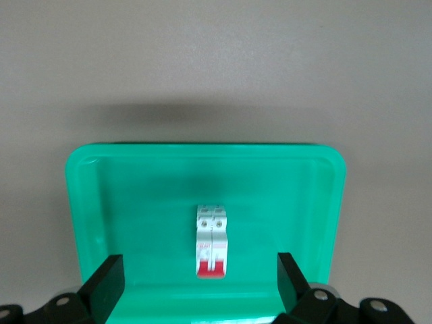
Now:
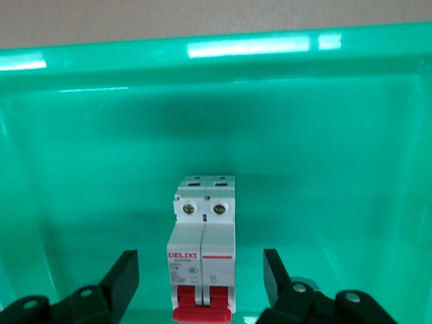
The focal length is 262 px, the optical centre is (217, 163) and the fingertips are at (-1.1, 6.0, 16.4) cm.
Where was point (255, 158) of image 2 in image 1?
[235, 196]
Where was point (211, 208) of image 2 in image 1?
[215, 224]
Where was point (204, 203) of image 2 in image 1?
[212, 221]
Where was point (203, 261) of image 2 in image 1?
[213, 248]
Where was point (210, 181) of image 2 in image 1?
[212, 208]
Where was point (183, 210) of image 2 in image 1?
[202, 225]
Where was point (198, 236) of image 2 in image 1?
[210, 237]
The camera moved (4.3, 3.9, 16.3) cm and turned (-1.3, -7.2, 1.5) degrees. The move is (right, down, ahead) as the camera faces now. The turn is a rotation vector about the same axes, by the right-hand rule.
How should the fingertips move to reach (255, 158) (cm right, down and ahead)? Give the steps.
Same point in image 1: (235, 196)
Lens distortion: small
Corrected for the turn = (235, 196) rotated by (1.3, 7.2, -1.5) degrees = (269, 190)
Disparity in y = 190 − 158 = 32 px
Pixels from centre = 190 − 163 = 27 px
Depth = (focal length × move down − pixels from centre × move ahead) / disparity = (262 × 3.9 − 27 × 16.3) / 32 = (1021.8 − 440.1) / 32 = 581.7 / 32 = 18.2 cm
Right of the camera = (x − centre x) × depth / focal length = (255 − 217) × 18.2 / 262 = 2.6 cm
Down from the camera = (y − centre y) × depth / focal length = (158 − 163) × 18.2 / 262 = -0.3 cm
From the fingertips = (right, down, depth) − fingertips = (2.6, -0.3, 18.2) − (-1.1, 6.0, 16.4) = (3.7, -6.3, 1.8) cm
Would the fingertips close on that exact spot? no
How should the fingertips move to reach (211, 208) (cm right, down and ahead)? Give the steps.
Same point in image 1: (215, 224)
Lens distortion: small
Corrected for the turn = (215, 224) rotated by (1.3, 7.2, -1.5) degrees = (250, 218)
Disparity in x = 250 − 211 = 39 px
Pixels from centre = 250 − 217 = 33 px
Depth = (focal length × move right − pixels from centre × move ahead) / disparity = (262 × 4.3 − 33 × 16.3) / 39 = (1126.6 − 537.9) / 39 = 588.7 / 39 = 15.1 cm
Right of the camera = (x − centre x) × depth / focal length = (211 − 217) × 15.1 / 262 = -0.3 cm
Down from the camera = (y − centre y) × depth / focal length = (208 − 163) × 15.1 / 262 = 2.6 cm
From the fingertips = (right, down, depth) − fingertips = (-0.3, 2.6, 15.1) − (-1.1, 6.0, 16.4) = (0.8, -3.4, -1.3) cm
Would the fingertips close on that exact spot? no
